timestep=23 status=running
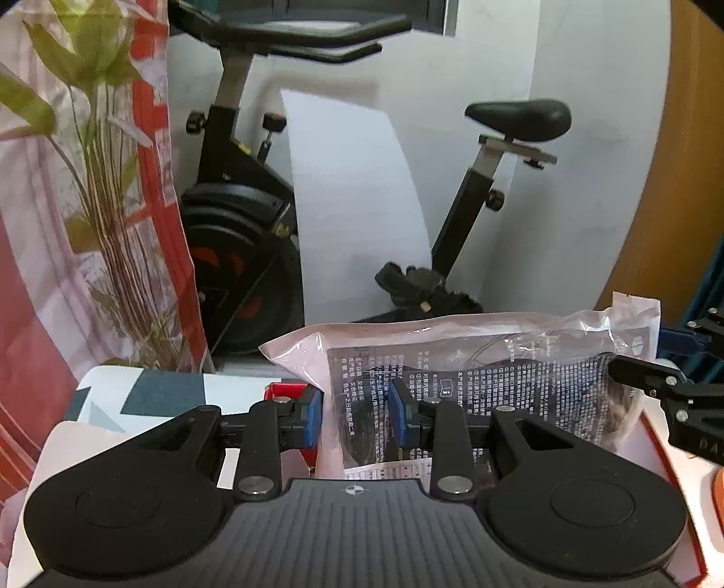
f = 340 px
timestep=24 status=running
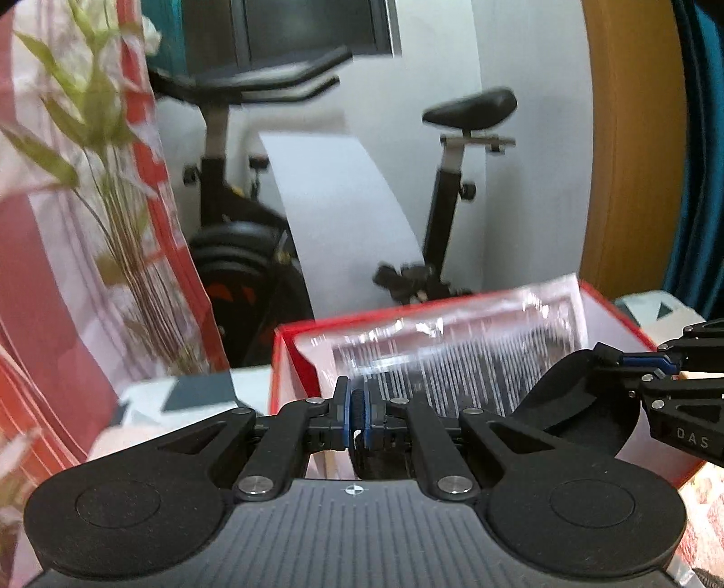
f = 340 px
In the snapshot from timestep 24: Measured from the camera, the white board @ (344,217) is 0.793 meters away.
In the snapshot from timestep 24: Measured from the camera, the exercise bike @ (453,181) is 0.780 meters away.
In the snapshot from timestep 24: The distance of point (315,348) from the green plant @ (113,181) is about 0.443 meters.
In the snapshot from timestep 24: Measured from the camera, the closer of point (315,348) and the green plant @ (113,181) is point (315,348).
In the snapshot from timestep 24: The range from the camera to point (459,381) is 0.257 meters.
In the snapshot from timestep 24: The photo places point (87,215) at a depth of 0.353 meters.
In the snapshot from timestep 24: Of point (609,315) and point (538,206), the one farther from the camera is point (538,206).
